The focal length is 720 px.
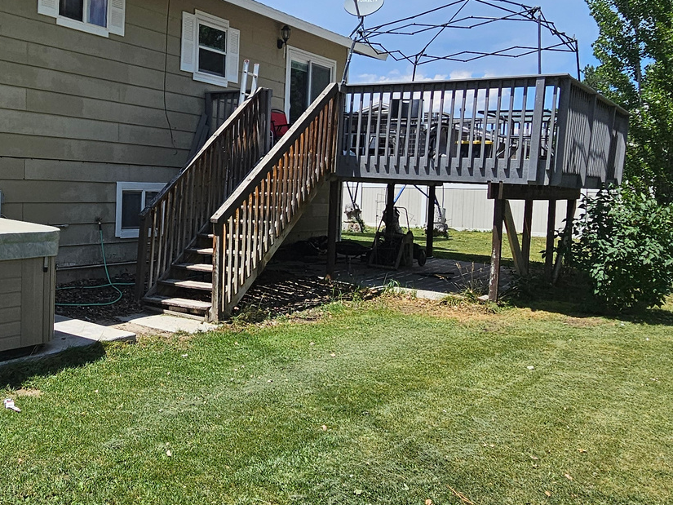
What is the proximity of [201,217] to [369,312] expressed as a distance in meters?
2.23

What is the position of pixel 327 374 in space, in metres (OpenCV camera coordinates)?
(-0.11, 0.89, 5.53)

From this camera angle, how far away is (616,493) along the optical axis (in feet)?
12.9

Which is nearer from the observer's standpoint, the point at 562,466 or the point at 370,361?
the point at 562,466

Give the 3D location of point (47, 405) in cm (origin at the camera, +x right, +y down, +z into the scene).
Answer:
(-178, 96, 423)

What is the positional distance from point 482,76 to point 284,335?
3981mm

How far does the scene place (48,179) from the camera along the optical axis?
25.5ft

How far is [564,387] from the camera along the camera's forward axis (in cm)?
586

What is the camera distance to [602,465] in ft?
14.1

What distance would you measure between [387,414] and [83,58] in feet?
19.0

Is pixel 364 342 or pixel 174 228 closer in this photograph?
pixel 364 342

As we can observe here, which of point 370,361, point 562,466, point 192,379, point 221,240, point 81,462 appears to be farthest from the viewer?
point 221,240

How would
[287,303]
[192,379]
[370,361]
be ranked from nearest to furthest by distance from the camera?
[192,379] → [370,361] → [287,303]

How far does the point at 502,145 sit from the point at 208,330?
4169mm

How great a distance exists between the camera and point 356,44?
13.5 m

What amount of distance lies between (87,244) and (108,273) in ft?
1.52

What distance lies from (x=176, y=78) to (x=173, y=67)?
0.55 feet

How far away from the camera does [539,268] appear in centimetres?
1274

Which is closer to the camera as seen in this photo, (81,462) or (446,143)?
(81,462)

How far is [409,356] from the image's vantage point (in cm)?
634

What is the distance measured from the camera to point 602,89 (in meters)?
15.5

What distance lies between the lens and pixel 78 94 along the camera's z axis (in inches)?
320

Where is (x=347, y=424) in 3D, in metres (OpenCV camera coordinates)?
(0.02, 1.01, 4.45)
